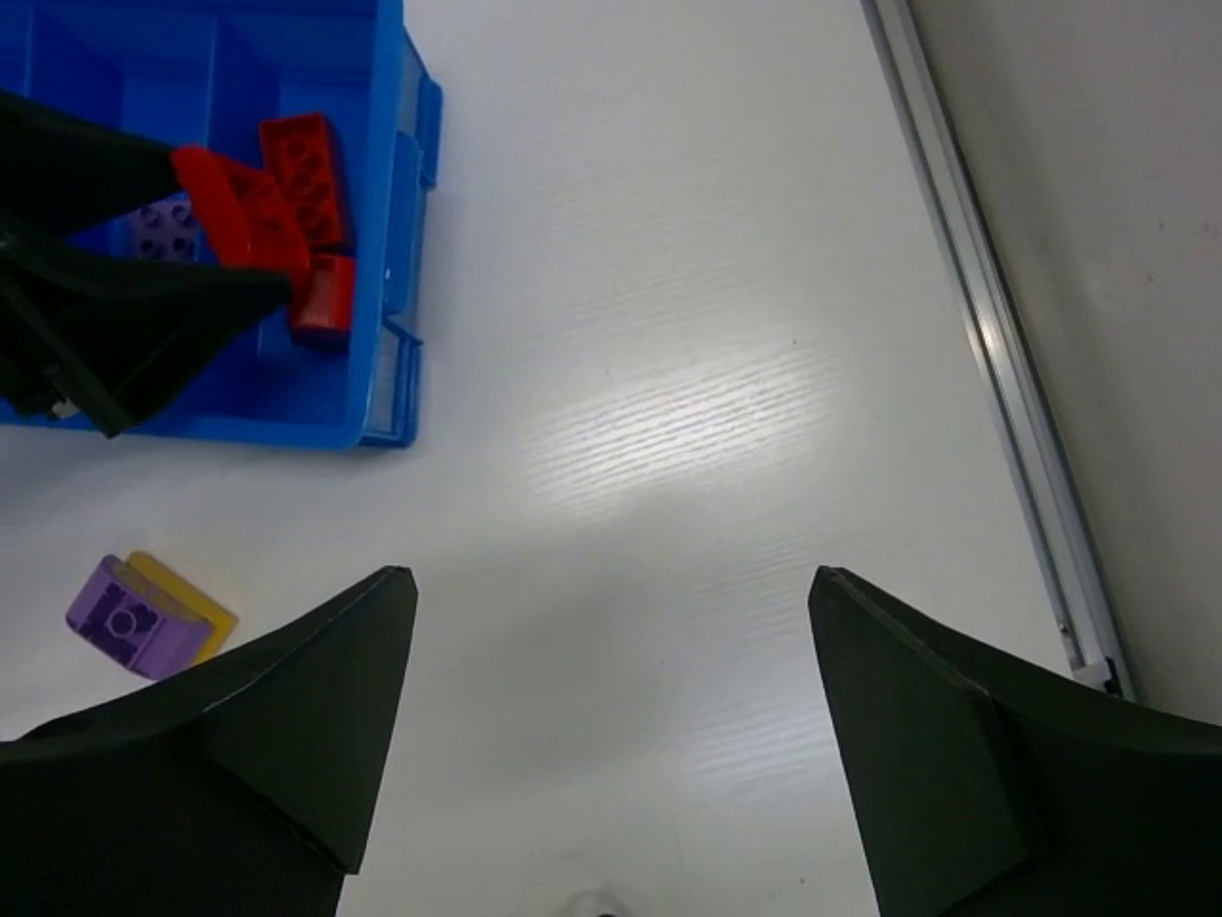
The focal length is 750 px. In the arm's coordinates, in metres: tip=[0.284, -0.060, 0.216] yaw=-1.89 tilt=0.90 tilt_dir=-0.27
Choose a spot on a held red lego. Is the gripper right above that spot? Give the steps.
Held red lego: at (241, 207)
Spot straight below the gripper: (643, 531)
Error right in the image ≈ -0.157 m
Error up in the image ≈ 0.134 m
Image right, in the arm's axes = (cos(yaw), sin(yaw)) = (cos(-1.89), sin(-1.89)) = (-0.314, -0.949)
Image up, in the arm's axes = (-sin(yaw), cos(yaw)) = (0.949, -0.314)
Move = error right × image right + error up × image up = -0.157 × (-0.314, -0.949) + 0.134 × (0.949, -0.314) = (0.176, 0.107) m
Target = tip + move = (0.284, -0.060) + (0.176, 0.107) = (0.460, 0.047) m
Distance to move = √(0.176² + 0.107²) = 0.206 m
Lined up (within 0.02 m)? 0.206 ≥ 0.02, so no
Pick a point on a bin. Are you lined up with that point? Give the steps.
Bin: at (392, 228)
Spot straight below the gripper: (643, 531)
Error right in the image ≈ -0.102 m
Error up in the image ≈ 0.131 m
Image right, in the arm's axes = (cos(yaw), sin(yaw)) = (cos(-1.89), sin(-1.89)) = (-0.314, -0.949)
Image up, in the arm's axes = (-sin(yaw), cos(yaw)) = (0.949, -0.314)
Move = error right × image right + error up × image up = -0.102 × (-0.314, -0.949) + 0.131 × (0.949, -0.314) = (0.156, 0.056) m
Target = tip + move = (0.284, -0.060) + (0.156, 0.056) = (0.440, -0.004) m
Distance to move = √(0.156² + 0.056²) = 0.166 m
Lined up (within 0.02 m)? 0.166 ≥ 0.02, so no
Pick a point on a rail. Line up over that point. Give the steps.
Rail: at (993, 325)
Spot straight below the gripper: (643, 531)
Error right in the image ≈ 0.180 m
Error up in the image ≈ 0.103 m
Image right, in the arm's axes = (cos(yaw), sin(yaw)) = (cos(-1.89), sin(-1.89)) = (-0.314, -0.949)
Image up, in the arm's axes = (-sin(yaw), cos(yaw)) = (0.949, -0.314)
Move = error right × image right + error up × image up = 0.180 × (-0.314, -0.949) + 0.103 × (0.949, -0.314) = (0.041, -0.203) m
Target = tip + move = (0.284, -0.060) + (0.041, -0.203) = (0.325, -0.263) m
Distance to move = √(0.041² + (-0.203)²) = 0.207 m
Lined up already (within 0.02 m)? 0.207 ≥ 0.02, so no
